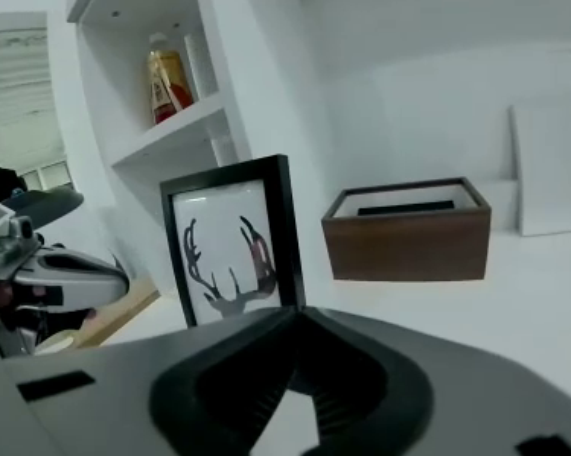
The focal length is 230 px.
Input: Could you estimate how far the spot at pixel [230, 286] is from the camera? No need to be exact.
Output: The depth is 21 centimeters.
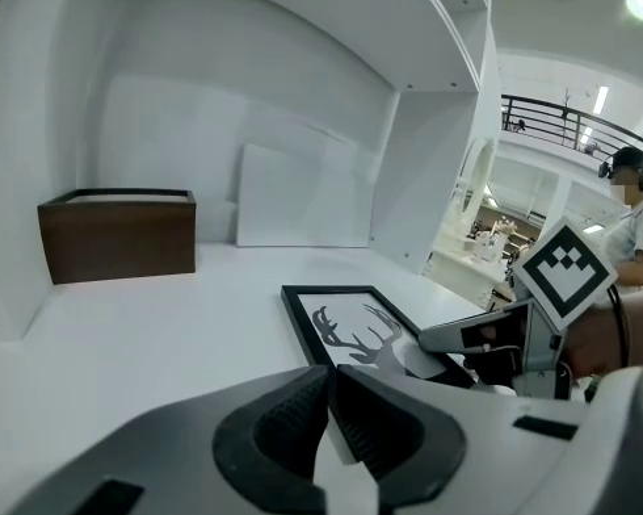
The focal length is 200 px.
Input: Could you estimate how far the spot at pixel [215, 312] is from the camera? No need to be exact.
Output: The depth is 20 centimeters.
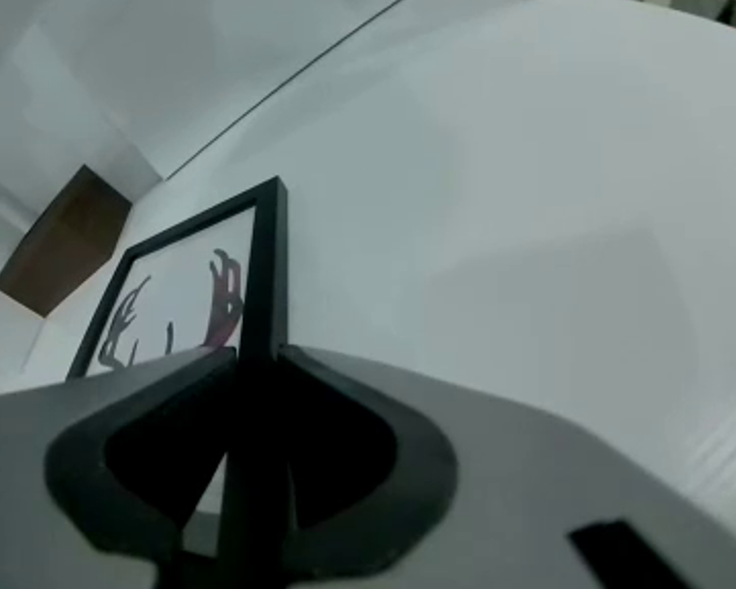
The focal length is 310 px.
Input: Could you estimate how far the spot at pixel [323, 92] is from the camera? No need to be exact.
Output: The depth is 24 centimeters.
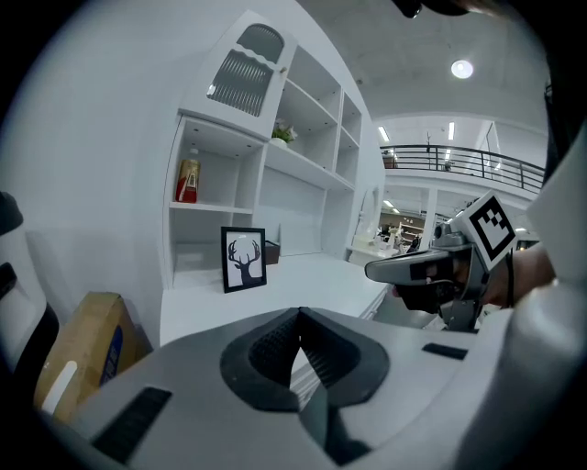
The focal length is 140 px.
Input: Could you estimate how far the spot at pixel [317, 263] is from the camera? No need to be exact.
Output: The depth is 82 centimeters.
